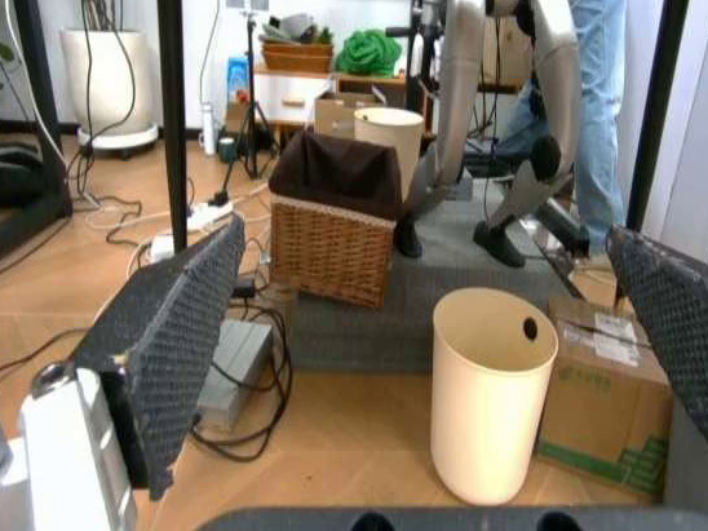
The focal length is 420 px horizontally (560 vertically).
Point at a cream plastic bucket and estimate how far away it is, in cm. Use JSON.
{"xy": [491, 393], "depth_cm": 69.0}
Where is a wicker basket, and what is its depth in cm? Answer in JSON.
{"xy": [335, 235], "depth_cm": 102.7}
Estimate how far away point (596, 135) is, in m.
1.568
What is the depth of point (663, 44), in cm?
96.2
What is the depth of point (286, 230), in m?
1.030
